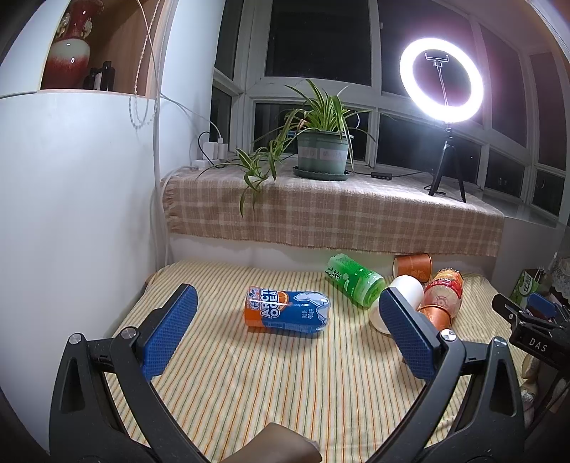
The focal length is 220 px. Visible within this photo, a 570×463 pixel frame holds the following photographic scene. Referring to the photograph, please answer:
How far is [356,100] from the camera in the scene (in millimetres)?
1017

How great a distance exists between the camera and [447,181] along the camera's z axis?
1131mm

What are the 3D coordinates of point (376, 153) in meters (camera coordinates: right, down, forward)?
(0.518, -0.420, 1.124)

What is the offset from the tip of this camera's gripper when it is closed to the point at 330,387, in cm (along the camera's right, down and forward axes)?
(6.0, 17.8, 9.9)

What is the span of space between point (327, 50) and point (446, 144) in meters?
0.93

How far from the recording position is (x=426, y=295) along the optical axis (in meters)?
0.34

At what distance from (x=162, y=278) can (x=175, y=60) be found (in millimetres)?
548

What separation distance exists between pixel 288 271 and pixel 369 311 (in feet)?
0.68

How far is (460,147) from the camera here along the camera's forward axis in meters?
1.05

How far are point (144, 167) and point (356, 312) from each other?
53.3 centimetres

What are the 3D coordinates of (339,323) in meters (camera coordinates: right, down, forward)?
(0.094, 0.168, 0.347)

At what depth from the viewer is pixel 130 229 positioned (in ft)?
1.25

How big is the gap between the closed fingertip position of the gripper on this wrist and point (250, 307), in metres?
0.20

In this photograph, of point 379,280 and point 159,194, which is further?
point 159,194

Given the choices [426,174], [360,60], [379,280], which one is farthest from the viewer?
[426,174]

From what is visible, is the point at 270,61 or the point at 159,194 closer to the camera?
the point at 159,194

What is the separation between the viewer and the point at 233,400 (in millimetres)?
204

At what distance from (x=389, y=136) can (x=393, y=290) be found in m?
1.26

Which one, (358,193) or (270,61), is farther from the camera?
(270,61)

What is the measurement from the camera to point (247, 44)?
886mm

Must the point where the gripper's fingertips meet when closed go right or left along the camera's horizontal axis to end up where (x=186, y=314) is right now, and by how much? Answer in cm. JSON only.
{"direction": "left", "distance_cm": 4.7}

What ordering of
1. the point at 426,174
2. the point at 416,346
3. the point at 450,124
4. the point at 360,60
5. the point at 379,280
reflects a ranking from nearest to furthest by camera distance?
the point at 416,346
the point at 379,280
the point at 450,124
the point at 360,60
the point at 426,174

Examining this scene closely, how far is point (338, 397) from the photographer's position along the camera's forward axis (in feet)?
0.70

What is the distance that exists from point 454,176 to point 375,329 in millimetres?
1363

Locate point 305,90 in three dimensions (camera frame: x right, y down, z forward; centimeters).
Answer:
(11.0, -74.3, 102.3)

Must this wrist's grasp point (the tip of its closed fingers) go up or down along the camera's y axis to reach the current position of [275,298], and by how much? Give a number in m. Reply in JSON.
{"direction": "down", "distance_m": 0.072}

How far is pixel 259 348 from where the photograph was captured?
0.955ft
